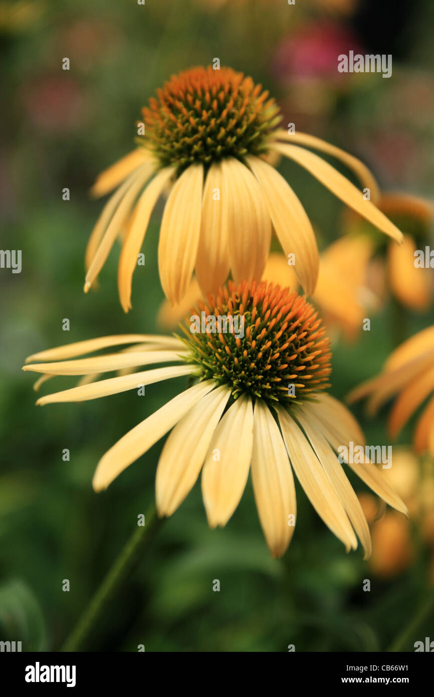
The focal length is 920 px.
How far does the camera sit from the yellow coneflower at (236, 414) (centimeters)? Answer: Depth: 19.3 centimeters.
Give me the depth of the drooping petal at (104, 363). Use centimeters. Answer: Roughly 20.5 centimeters from the viewpoint.
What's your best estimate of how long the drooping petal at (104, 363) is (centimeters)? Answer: Maybe 3.6 centimeters.
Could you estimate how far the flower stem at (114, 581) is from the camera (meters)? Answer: The flower stem at (114, 581) sits about 0.197 meters away.
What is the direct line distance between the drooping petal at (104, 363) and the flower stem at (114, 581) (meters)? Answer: 0.047 meters or so.
